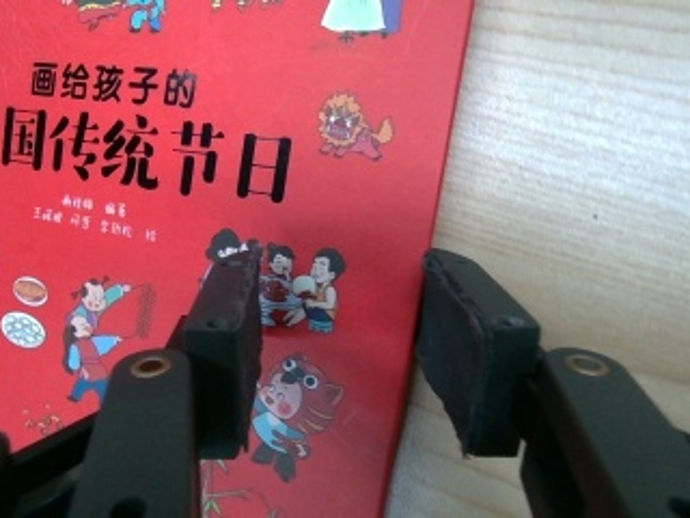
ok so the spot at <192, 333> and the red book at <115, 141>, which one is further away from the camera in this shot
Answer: the red book at <115, 141>
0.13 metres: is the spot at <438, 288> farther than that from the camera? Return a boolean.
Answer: false
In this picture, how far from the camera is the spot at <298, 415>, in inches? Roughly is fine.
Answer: 4 inches
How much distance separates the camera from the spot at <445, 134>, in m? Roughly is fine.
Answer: 0.10 metres
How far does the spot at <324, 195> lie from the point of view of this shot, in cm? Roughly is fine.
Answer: 10 centimetres
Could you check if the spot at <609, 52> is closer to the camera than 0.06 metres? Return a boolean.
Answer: false
